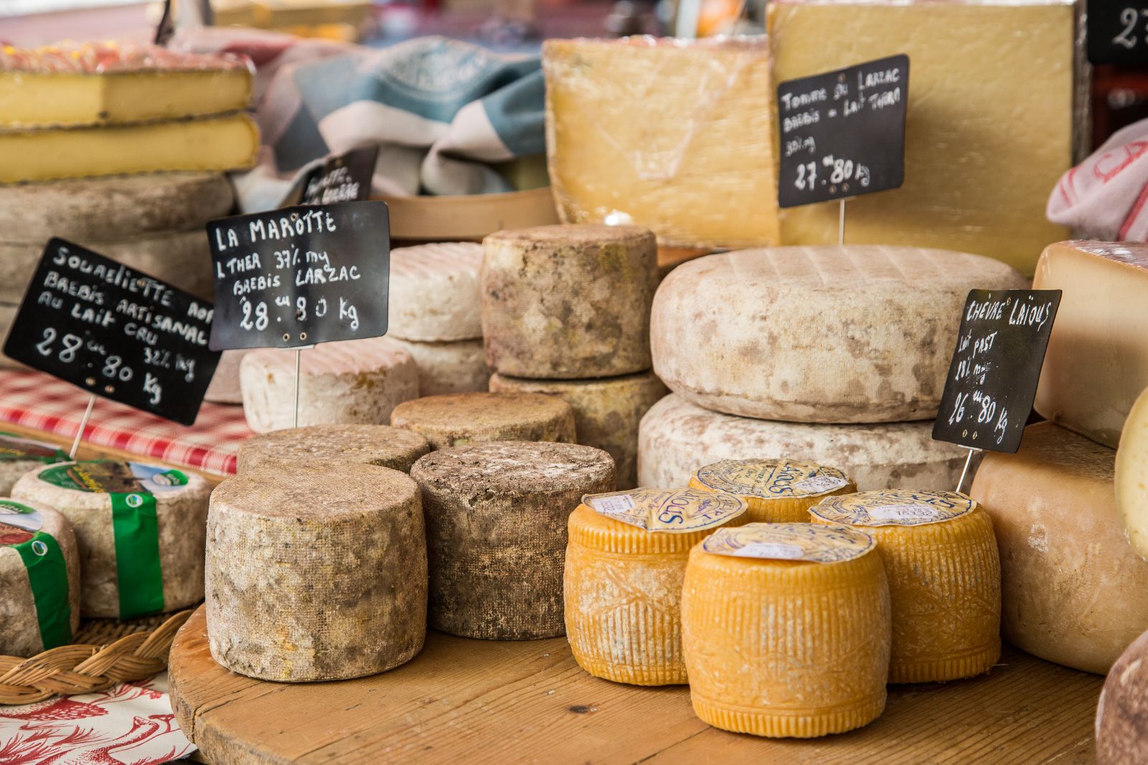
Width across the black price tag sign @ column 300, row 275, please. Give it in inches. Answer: 4.4 in
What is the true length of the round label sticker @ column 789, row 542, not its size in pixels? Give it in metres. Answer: 0.083 m
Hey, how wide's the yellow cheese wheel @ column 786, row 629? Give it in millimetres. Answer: 105 mm
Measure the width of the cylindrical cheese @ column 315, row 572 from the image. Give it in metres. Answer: 0.120 m
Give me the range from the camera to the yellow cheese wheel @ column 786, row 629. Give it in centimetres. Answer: 86.8 cm
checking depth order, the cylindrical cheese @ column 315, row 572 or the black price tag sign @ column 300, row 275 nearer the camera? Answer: the cylindrical cheese
